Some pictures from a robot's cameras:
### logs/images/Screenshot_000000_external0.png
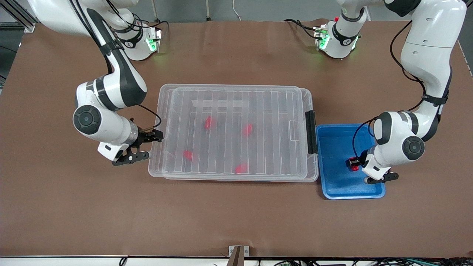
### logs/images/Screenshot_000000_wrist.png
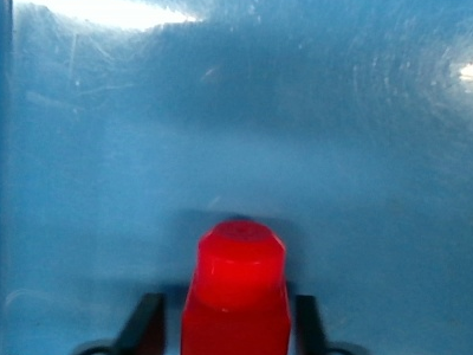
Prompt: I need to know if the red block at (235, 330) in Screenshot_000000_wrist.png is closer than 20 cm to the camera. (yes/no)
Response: yes

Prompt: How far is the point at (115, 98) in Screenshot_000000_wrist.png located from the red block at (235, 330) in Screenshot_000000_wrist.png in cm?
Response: Roughly 7.9 cm in a straight line.

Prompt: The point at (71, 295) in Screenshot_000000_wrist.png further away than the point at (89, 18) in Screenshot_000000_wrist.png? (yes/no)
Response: yes

